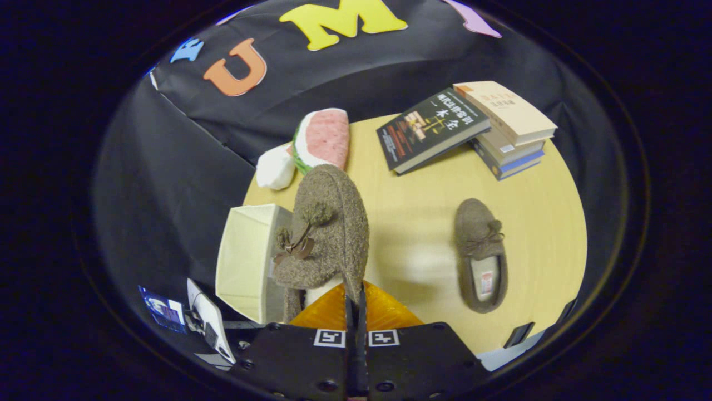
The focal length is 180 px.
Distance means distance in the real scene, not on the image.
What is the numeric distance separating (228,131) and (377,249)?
1.020m

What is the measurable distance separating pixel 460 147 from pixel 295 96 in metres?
0.644

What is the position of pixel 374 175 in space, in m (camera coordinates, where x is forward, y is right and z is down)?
(0.454, 0.033, -0.085)

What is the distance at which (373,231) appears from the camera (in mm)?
382

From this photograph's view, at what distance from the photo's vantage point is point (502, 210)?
0.289 meters

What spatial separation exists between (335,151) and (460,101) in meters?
0.340

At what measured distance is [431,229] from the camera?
33.6 cm

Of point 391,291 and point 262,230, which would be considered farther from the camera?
point 262,230

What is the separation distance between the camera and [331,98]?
22.80 inches

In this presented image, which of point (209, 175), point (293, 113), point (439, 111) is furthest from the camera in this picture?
point (209, 175)

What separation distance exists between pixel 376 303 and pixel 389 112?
2.387 ft

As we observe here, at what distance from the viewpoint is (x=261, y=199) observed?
1.935 feet

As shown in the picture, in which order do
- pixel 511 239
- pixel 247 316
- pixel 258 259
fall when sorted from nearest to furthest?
1. pixel 247 316
2. pixel 511 239
3. pixel 258 259

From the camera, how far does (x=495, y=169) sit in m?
0.307

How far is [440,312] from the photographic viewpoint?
0.808 feet

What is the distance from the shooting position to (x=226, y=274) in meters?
0.309

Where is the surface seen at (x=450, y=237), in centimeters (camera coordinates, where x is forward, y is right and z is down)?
(31.3, 17.4, 7.5)

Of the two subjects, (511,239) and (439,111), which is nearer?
(511,239)

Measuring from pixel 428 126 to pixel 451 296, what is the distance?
0.407 m

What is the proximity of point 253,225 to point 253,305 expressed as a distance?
0.793 feet

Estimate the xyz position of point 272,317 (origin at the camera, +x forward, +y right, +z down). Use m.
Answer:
(0.222, -0.154, 0.227)

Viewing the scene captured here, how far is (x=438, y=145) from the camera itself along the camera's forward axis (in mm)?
329

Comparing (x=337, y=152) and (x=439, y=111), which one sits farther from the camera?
(x=337, y=152)
